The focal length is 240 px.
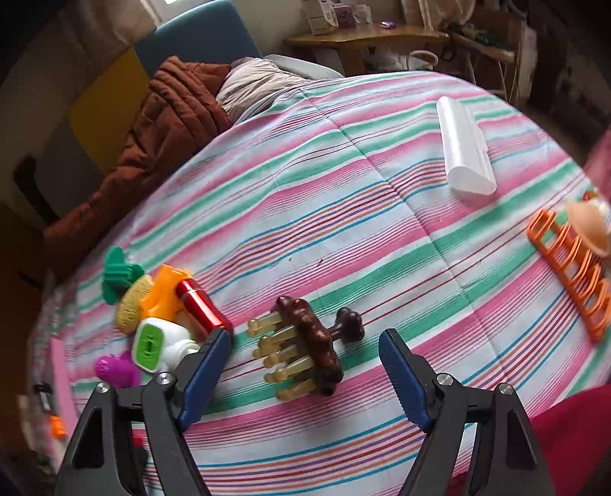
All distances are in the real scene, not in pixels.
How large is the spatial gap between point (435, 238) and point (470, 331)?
7.8 cm

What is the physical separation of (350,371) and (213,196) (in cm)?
24.2

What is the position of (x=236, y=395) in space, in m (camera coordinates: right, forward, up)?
(-0.052, 0.156, -0.099)

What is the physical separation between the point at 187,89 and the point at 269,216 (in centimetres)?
36.5

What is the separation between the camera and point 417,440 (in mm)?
107

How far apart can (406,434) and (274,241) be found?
0.187 metres

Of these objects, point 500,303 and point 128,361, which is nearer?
point 500,303

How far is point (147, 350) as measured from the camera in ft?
0.487

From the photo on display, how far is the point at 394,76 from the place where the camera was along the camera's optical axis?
30.1 centimetres

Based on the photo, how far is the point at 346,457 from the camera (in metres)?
0.115

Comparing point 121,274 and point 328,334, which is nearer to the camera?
point 328,334

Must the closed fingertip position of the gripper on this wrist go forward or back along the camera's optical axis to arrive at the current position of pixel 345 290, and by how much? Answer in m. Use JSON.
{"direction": "forward", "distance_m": 0.042}

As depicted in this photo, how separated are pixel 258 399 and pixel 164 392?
4.07 inches

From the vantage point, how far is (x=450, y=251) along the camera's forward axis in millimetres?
158

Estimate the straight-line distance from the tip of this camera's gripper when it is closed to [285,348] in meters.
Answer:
0.019

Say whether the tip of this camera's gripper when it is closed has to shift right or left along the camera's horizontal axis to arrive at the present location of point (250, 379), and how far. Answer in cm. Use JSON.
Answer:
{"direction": "left", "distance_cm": 4.1}

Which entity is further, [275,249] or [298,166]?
[298,166]

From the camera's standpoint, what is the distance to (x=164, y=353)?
0.475 ft

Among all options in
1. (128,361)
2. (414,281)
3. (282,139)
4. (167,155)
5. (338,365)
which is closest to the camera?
(338,365)

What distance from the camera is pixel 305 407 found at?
0.459ft

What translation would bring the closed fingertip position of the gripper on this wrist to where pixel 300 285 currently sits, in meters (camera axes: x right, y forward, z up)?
(-0.004, 0.054, 0.022)

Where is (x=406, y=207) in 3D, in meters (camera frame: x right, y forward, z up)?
(0.089, 0.186, 0.051)

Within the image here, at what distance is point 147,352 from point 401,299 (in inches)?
7.81

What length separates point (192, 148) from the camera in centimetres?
32.4

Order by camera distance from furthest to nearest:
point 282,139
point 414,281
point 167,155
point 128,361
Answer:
1. point 167,155
2. point 282,139
3. point 128,361
4. point 414,281

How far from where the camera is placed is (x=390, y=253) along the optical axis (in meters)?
0.173

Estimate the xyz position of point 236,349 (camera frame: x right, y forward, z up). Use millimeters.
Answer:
(-53, 173, -66)
